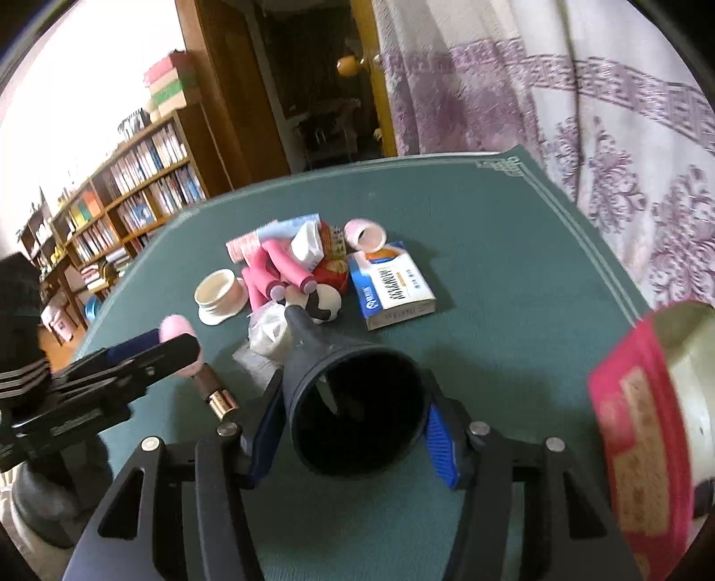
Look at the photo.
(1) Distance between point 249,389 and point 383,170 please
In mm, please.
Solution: 396 mm
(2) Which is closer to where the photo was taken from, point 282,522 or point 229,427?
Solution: point 229,427
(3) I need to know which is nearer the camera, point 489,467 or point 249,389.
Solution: point 489,467
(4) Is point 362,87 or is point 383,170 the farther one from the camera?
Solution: point 362,87
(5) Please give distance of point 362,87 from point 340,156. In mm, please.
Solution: 948 mm
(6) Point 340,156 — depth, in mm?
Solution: 2886 mm
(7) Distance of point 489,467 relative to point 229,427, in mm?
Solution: 81 mm
